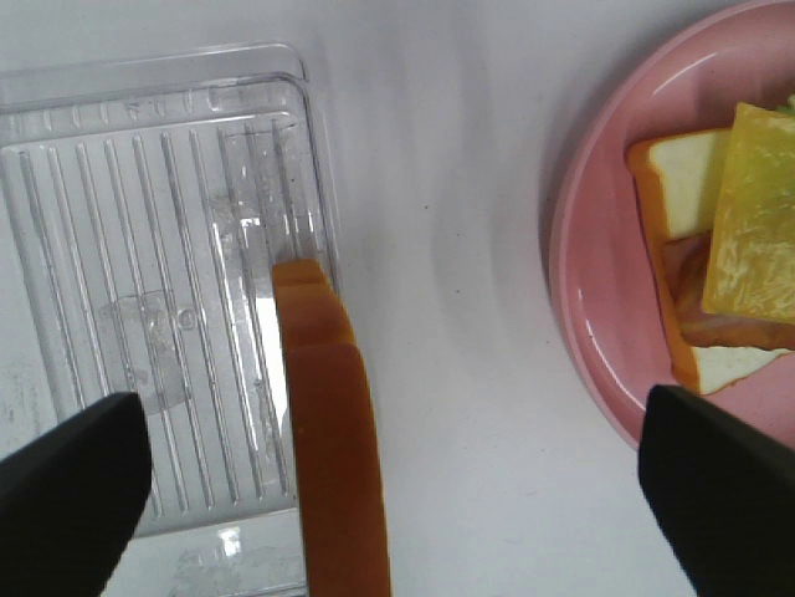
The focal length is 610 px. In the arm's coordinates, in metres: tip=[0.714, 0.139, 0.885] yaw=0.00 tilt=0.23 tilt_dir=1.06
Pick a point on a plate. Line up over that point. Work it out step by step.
Plate: at (735, 56)
Spot straight below the gripper: (382, 392)
Error right in the image ≈ 0.161 m
Error up in the image ≈ 0.100 m
Image right, in the arm's axes = (cos(yaw), sin(yaw)) = (cos(0.00), sin(0.00)) = (1.000, 0.000)
Image up, in the arm's axes = (-sin(yaw), cos(yaw)) = (0.000, 1.000)
Move = error right × image right + error up × image up = 0.161 × (1.000, 0.000) + 0.100 × (0.000, 1.000) = (0.161, 0.100) m
Goal = tip + move = (0.714, 0.139) + (0.161, 0.100) = (0.875, 0.239) m
Length of the move = √(0.161² + 0.100²) = 0.190 m
Lined up to begin with (within 0.02 m)? 0.190 ≥ 0.02, so no
